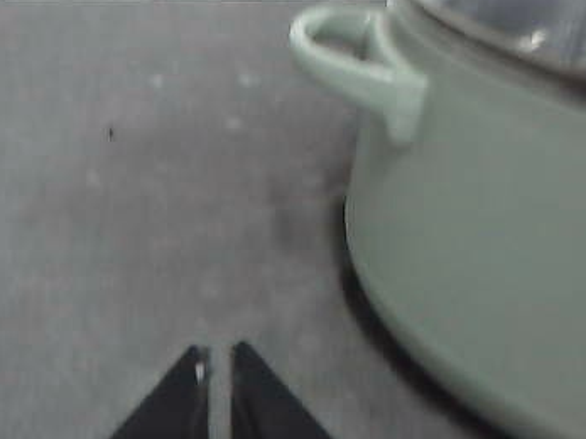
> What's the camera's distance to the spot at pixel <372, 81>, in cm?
The spot at pixel <372, 81> sits about 24.7 centimeters away.
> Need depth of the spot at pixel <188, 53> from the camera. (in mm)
That's 589 millimeters.
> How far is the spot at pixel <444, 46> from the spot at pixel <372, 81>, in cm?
Roughly 2.5 centimeters.
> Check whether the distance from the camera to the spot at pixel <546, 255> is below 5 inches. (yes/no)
No
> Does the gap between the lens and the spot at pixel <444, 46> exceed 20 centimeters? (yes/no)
Yes
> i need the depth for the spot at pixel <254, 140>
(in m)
That's 0.469 meters.
